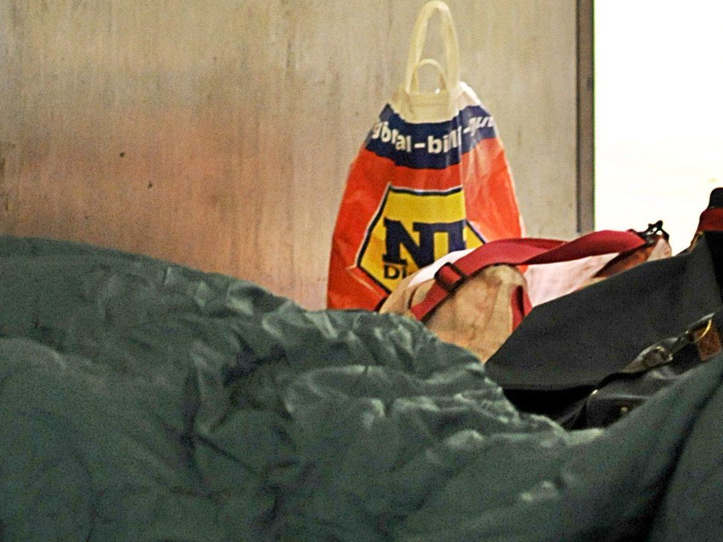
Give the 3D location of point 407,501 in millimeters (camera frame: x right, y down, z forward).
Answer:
(46, 228, 4731)

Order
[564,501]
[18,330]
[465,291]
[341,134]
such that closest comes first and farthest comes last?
[564,501] → [18,330] → [465,291] → [341,134]

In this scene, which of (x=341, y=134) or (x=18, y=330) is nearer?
(x=18, y=330)

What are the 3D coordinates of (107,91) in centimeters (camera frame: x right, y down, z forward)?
(-43, -30, 803)

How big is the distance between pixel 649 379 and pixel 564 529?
71.0 inches

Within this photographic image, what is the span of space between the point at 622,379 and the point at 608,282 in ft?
2.09

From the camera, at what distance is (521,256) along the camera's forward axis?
24.3 feet

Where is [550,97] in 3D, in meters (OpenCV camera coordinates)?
(0.37, -0.34, 9.35)

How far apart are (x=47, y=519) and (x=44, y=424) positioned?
183 millimetres

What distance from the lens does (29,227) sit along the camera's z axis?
25.9 ft

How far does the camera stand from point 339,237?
813 centimetres

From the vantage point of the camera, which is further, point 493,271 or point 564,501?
point 493,271

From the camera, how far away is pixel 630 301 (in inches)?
272

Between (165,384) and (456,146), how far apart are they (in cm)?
279

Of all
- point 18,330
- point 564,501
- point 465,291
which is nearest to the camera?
point 564,501

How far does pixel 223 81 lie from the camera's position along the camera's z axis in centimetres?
834

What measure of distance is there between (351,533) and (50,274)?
131 cm

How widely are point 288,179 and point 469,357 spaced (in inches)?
113

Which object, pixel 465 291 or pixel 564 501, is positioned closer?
pixel 564 501

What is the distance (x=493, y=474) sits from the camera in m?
4.71

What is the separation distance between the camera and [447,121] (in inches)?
319

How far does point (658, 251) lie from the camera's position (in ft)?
24.3

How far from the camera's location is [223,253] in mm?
8411
